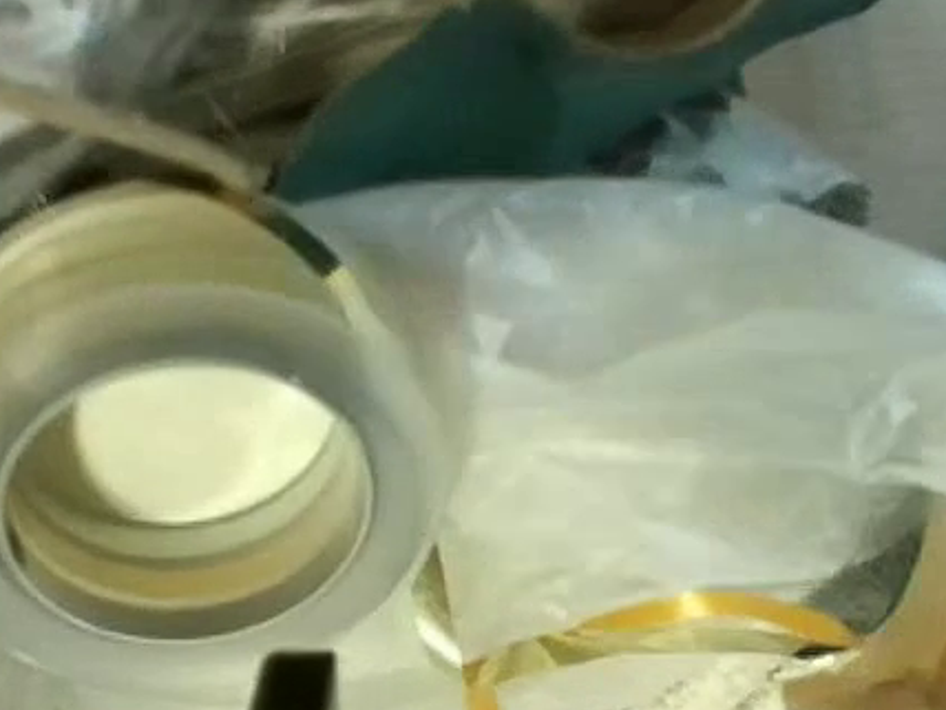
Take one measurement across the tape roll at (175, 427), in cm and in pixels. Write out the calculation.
Real size ≈ 7.5 cm
Edge pixels: (149, 186), (198, 664)
Size in the image = √((198 − 149)² + (664 − 186)²) = 481 px
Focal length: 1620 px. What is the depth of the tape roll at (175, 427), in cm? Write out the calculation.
Depth = focal length × real size / size in the image = 1620 × 7.5 / 481 = 25.3 cm
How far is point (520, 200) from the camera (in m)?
0.292
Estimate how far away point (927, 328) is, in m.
0.281
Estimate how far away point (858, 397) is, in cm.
26.6
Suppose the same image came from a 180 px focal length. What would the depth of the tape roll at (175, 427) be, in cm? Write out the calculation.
Depth = focal length × real size / size in the image = 180 × 7.5 / 481 = 2.8 cm
